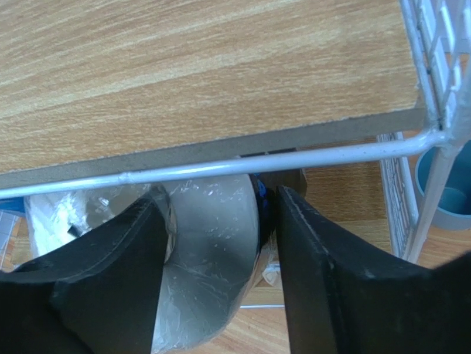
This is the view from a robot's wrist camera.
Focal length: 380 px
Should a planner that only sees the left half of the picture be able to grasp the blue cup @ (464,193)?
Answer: no
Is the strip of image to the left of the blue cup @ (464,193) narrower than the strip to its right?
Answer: no
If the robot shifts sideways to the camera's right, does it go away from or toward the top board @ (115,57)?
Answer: away from
